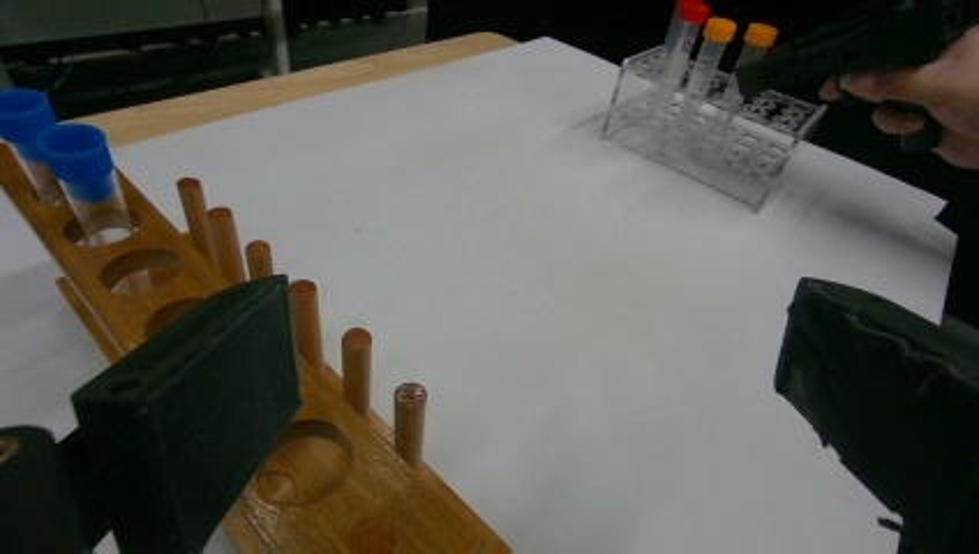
Say right or left: which way should the blue-capped test tube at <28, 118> move to be centred horizontally in this photo?
Right

Where is the orange cap at <760, 35> relative to the blue-capped test tube in the image, left or right?
Right

which direction in depth does the orange cap at <760, 35> travel to get to the blue cap at <72, 144>: farther from the camera or closer to it?
Closer

is the blue cap at <72, 144> more than 4 centimeters across
No

Which way along the image's horizontal axis does the blue cap at <72, 144> need to go to meet the orange cap at <760, 35>? Reply with left or right.
Right

Vertically in the image, from the blue cap at <72, 144> to the orange cap at <760, 35>: up or down?
Up

